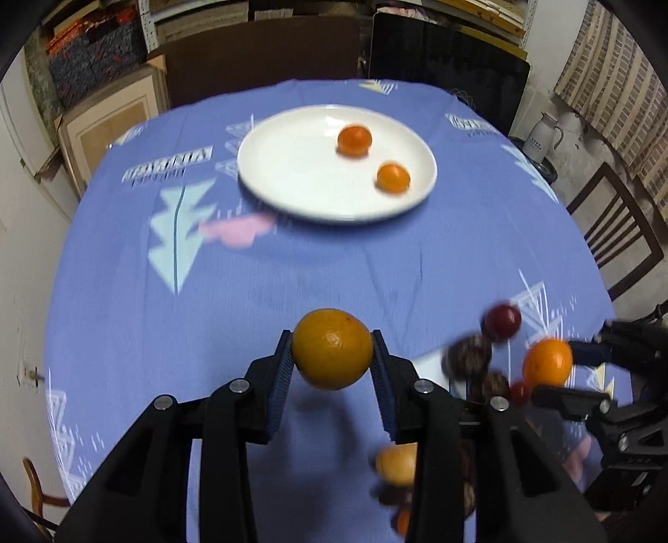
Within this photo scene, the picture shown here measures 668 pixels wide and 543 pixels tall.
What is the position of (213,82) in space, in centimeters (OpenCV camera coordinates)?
(-48.4, -79.7, 75.6)

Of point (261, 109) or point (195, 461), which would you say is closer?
point (195, 461)

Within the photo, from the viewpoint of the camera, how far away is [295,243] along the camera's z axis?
0.852 ft

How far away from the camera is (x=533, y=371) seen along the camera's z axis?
110mm

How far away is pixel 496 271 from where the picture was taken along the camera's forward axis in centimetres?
25.8

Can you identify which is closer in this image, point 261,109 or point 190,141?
point 190,141

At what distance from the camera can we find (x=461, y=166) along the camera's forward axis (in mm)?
344

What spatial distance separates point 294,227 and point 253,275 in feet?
0.225

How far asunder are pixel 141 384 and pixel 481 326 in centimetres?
34.0

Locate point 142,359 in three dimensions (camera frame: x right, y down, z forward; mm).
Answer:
(-183, 81, 190)

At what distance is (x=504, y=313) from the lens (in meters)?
0.201

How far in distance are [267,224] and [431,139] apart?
31.7 cm

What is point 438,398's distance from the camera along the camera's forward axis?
69 millimetres

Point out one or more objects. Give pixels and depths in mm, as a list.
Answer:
- white plate (292, 176): 302 mm
- blue tablecloth (259, 301): 228 mm
- yellowish orange (332, 349): 95 mm

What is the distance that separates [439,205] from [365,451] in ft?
0.937

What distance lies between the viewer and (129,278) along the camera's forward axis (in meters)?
0.227

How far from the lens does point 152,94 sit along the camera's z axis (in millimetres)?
650

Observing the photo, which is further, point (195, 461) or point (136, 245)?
point (136, 245)
